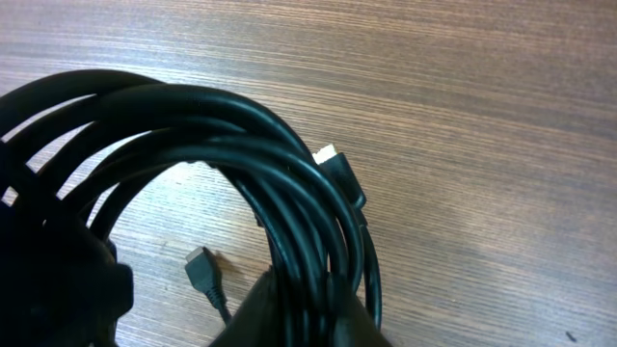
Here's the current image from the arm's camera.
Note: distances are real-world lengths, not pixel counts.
### Distance from the spot at (x=550, y=190) to the spot at (x=385, y=28)?
16.6 cm

### How far apart, point to point, are the spot at (x=418, y=130) and the spot at (x=591, y=96)?
12.0 cm

### What's the z-distance of the spot at (x=418, y=130) from the camera?
22.8 cm

### So how far away from us is the spot at (x=385, y=28) in this picture?
24.3 cm

### what depth is the spot at (x=591, y=96) at
21.6 cm

### depth from camera for the spot at (x=430, y=147)
22.5 cm

### The spot at (x=611, y=100) from the spot at (x=430, y=147), distance?
12.6 cm

### does the spot at (x=611, y=100) exceed 10 cm in distance from the camera
(yes/no)
Yes

